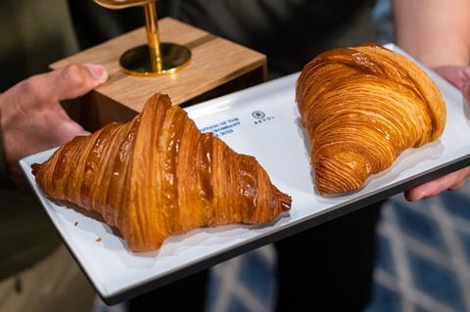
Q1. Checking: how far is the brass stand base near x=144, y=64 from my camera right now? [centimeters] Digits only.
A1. 78.5

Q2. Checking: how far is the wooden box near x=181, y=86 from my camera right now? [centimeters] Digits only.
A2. 75.1

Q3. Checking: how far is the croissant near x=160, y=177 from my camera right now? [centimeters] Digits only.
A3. 62.1

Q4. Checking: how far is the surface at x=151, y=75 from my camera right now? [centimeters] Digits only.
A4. 76.8

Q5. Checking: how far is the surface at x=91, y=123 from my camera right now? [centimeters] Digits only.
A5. 79.7

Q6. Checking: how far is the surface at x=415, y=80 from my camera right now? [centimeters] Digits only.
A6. 70.2

